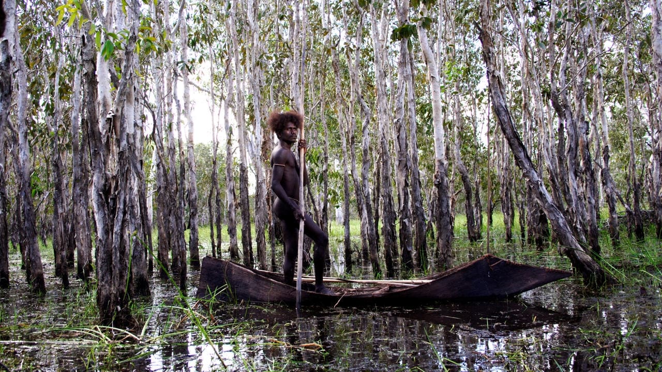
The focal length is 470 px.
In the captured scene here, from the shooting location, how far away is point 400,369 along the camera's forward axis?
2926 millimetres

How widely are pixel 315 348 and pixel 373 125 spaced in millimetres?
15741

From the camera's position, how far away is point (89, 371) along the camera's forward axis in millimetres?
3064

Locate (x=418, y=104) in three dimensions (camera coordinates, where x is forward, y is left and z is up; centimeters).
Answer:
(1598, -299, 281)

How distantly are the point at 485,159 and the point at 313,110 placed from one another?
8.62 metres

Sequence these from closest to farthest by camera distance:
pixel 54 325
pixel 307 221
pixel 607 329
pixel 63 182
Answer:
pixel 607 329, pixel 54 325, pixel 307 221, pixel 63 182

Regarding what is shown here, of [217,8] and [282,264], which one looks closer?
[282,264]

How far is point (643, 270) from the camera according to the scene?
4.96 meters

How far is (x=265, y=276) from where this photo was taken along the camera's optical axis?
5.90 metres

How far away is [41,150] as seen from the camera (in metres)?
14.5

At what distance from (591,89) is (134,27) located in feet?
40.6

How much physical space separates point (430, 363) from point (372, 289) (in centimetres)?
255

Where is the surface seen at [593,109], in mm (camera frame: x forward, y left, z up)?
(10977, -6190, 1808)

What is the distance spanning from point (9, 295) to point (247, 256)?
4.34 meters

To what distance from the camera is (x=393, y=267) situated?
820 centimetres

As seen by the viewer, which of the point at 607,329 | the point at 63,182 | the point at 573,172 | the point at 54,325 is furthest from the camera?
the point at 63,182

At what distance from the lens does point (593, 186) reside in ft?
24.3

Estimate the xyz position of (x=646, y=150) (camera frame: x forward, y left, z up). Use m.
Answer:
(22.73, -15.37, 1.73)

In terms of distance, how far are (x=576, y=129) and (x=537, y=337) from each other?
431 centimetres

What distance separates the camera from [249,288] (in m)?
5.43

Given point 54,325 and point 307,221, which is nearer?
point 54,325

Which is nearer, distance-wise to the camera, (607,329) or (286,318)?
(607,329)

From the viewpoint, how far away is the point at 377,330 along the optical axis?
3994 mm
